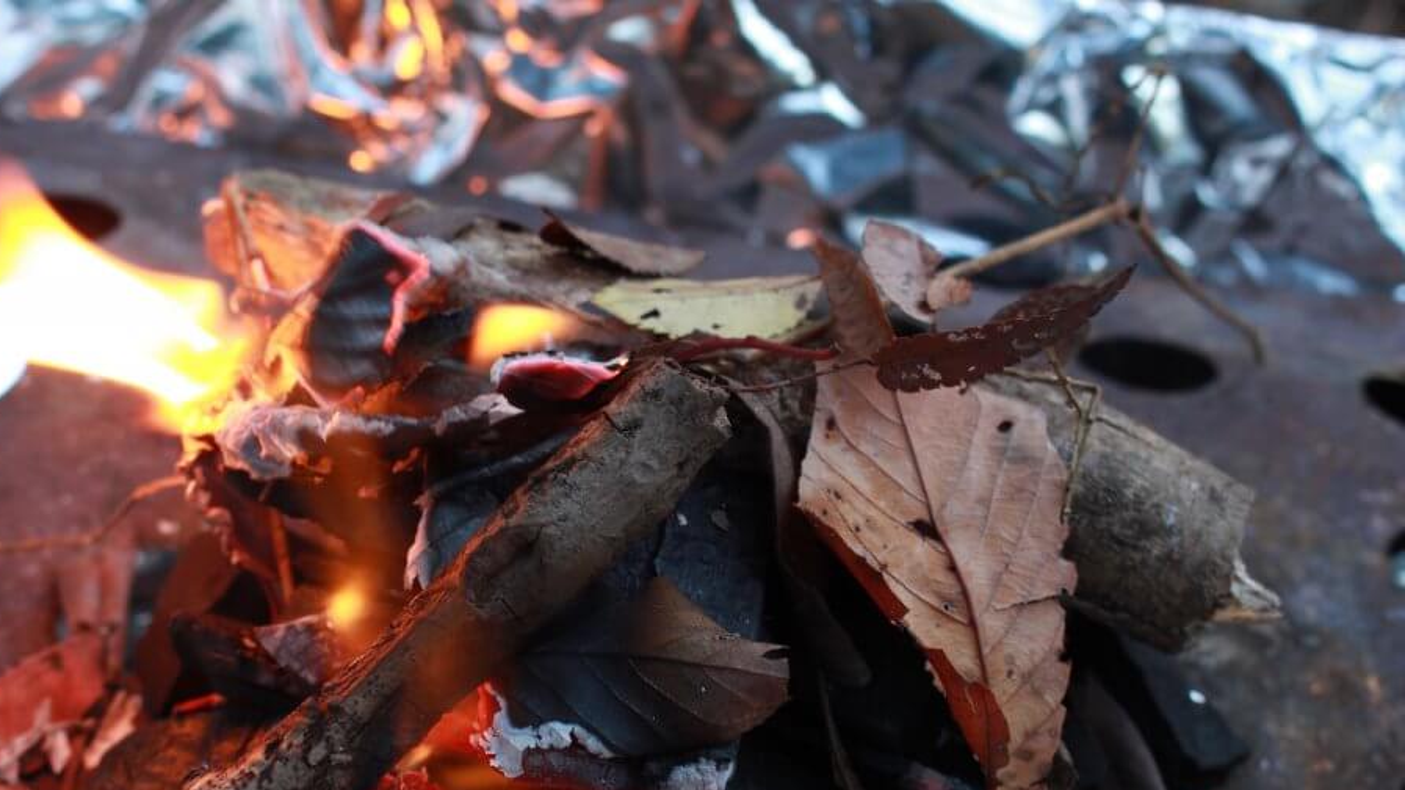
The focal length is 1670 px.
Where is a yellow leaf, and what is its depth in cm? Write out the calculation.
Pixel: (713, 306)
Edges: (594, 304), (813, 304)
Size in pixels = 813 − 594 = 219 px
Physical size ≈ 3.5 cm
Depth = focal length × physical size / size in pixels = 1670 × 3.5 / 219 = 26.7 cm
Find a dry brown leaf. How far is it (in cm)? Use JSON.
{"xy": [953, 549], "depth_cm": 24.6}
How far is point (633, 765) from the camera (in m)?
0.232
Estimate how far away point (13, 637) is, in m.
0.314
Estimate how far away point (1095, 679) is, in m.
0.305
